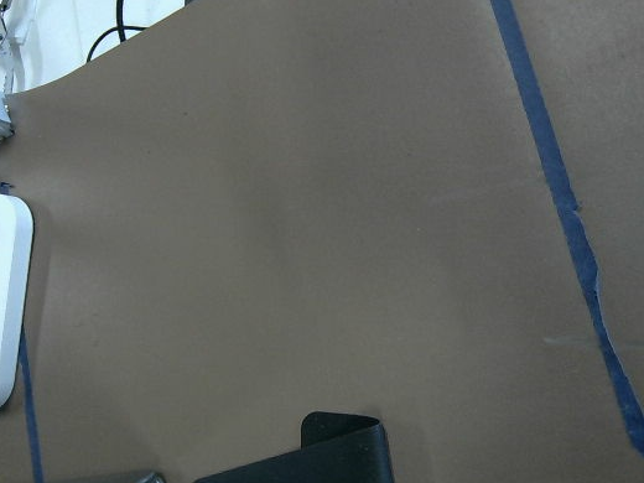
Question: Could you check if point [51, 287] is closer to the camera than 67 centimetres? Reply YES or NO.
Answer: YES

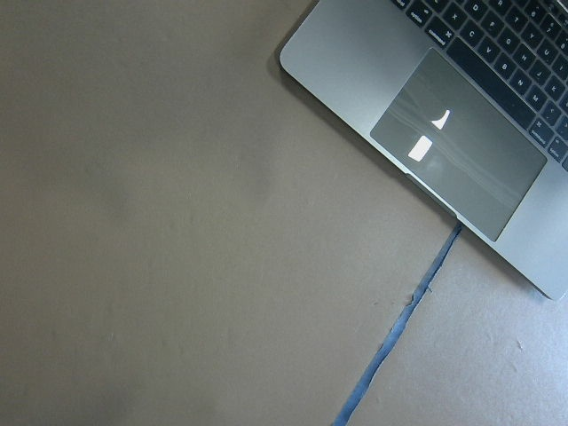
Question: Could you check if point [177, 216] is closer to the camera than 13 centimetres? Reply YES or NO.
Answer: NO

